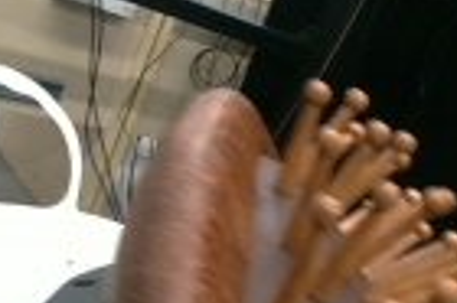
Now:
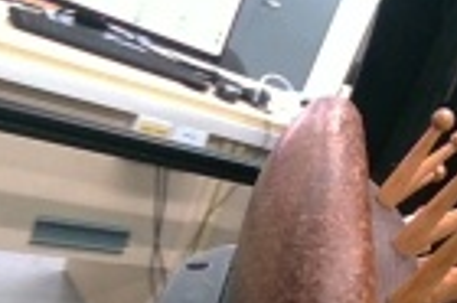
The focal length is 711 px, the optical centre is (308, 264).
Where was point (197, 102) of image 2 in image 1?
out of view
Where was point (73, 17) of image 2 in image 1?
out of view
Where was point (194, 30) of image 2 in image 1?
out of view
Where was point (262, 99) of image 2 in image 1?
out of view
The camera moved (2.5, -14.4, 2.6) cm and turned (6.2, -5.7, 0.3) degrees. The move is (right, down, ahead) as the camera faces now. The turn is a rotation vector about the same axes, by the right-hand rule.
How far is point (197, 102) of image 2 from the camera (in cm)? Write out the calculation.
Same point in image 1: out of view, so can't triangulate
Estimated depth ≈ 151.9 cm
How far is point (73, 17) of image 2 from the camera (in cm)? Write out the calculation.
Same point in image 1: out of view, so can't triangulate
Estimated depth ≈ 160.0 cm
